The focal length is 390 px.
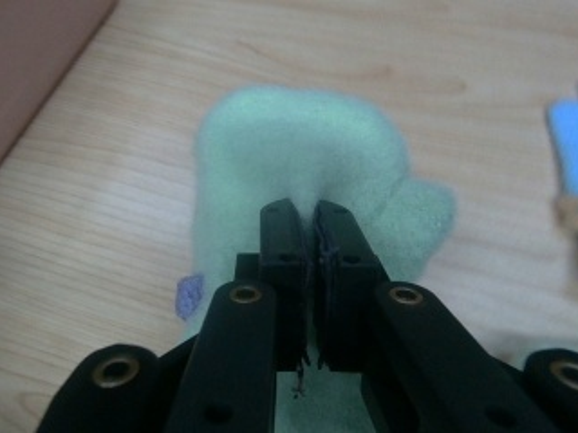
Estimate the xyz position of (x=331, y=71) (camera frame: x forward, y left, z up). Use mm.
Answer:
(237, -25, 87)

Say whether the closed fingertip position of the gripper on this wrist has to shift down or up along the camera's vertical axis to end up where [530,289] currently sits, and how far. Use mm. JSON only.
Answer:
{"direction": "down", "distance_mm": 26}

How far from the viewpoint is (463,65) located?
236mm

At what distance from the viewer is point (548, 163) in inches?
8.10

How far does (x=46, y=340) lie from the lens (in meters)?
0.172

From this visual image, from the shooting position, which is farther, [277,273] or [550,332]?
[550,332]

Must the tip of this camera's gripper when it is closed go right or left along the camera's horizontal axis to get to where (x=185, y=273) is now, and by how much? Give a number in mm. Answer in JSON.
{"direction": "left", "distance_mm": 51}

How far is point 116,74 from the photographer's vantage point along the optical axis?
0.241 metres

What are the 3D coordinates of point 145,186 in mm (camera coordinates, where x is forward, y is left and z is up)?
(205, 77, 16)

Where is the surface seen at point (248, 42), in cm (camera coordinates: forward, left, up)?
(25.0, 2.6, 11.2)

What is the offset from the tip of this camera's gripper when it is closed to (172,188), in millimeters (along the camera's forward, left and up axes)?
(92, 63, 21)

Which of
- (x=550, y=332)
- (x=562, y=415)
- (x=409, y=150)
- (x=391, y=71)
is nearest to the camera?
(x=562, y=415)

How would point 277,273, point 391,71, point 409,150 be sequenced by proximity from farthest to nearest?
point 391,71, point 409,150, point 277,273

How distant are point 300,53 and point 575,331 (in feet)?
0.659

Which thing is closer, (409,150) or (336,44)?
(409,150)

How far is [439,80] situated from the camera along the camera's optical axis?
0.761 feet

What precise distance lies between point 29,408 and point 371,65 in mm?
248

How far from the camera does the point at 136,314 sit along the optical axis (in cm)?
17.6

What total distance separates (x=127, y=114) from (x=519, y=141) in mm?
218

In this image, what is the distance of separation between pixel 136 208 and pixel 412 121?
0.156m

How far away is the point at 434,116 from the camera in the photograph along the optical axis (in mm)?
220

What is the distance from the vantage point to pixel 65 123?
225 mm

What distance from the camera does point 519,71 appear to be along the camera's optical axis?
233mm

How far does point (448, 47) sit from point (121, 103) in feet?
0.659

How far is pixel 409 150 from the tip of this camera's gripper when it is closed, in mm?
123

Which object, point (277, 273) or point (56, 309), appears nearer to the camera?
point (277, 273)
